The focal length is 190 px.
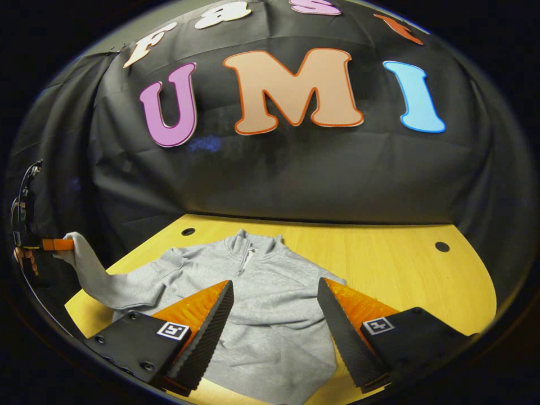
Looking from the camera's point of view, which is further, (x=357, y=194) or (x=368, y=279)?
(x=357, y=194)

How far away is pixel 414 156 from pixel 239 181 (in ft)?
1.811

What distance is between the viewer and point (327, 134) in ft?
1.456

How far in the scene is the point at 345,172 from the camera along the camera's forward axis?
0.473 meters

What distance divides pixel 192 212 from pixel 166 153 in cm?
29.8

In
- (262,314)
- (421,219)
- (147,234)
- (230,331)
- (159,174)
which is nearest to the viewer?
(230,331)

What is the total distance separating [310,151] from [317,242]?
0.285 metres

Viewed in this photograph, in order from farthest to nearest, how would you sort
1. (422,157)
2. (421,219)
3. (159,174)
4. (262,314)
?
(159,174) > (421,219) > (422,157) > (262,314)

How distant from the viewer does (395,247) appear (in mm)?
377

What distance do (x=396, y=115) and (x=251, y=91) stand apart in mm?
420

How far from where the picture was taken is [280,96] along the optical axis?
41.7cm

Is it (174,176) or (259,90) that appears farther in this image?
(174,176)

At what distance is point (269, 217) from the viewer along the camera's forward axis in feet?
2.001

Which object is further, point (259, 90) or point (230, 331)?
point (259, 90)

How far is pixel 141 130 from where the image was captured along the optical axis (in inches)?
19.98

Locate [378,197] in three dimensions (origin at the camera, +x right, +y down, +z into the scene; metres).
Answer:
(0.322, -0.020, 0.467)

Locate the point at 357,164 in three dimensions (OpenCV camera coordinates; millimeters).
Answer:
(243, -121, 453)

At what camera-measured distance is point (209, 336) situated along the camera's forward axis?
0.070 m

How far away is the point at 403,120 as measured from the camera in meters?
0.359

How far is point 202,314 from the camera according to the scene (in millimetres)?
85

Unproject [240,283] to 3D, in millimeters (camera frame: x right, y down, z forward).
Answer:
(-61, 187, 334)

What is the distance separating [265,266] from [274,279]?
54 mm

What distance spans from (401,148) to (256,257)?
0.522 meters
